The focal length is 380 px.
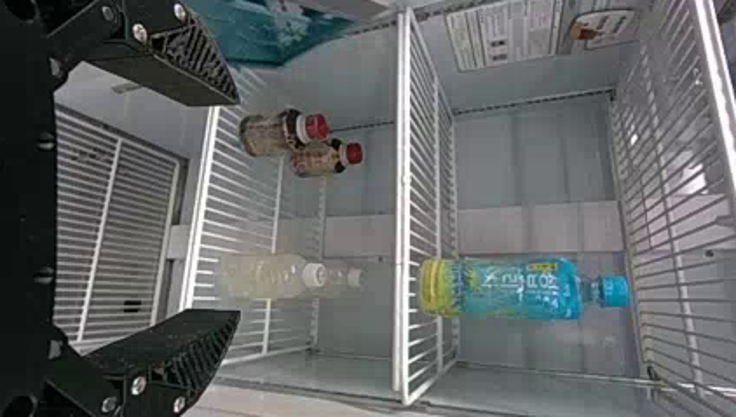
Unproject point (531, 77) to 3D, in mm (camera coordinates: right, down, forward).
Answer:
(268, -215, 614)

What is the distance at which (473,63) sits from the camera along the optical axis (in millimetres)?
583

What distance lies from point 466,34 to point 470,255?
37.2 centimetres

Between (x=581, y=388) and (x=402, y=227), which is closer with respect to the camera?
(x=402, y=227)

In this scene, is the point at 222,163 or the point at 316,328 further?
the point at 316,328

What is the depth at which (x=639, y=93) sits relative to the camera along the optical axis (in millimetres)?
511

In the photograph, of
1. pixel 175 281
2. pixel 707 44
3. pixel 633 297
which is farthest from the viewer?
pixel 175 281

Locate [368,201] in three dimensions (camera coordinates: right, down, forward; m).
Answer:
(0.002, -0.015, 0.789)

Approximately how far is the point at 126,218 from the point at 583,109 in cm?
99.5

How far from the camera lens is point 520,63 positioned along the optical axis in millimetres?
578

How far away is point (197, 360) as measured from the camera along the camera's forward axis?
5.56 inches

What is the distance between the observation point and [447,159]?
2.372 feet

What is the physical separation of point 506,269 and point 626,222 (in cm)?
32.8

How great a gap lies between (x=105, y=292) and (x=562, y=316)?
2.930ft

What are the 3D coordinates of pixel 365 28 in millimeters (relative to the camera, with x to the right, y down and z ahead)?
(-3, -246, 515)

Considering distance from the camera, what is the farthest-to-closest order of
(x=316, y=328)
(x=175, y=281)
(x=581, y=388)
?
(x=175, y=281)
(x=316, y=328)
(x=581, y=388)

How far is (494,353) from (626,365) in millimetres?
200

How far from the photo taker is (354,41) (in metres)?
0.542

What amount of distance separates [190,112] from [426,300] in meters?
0.635

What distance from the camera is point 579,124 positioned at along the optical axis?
2.229 ft

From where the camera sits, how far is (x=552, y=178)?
2.229 ft

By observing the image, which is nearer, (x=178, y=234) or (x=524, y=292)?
(x=524, y=292)

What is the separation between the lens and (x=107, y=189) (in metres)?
0.842
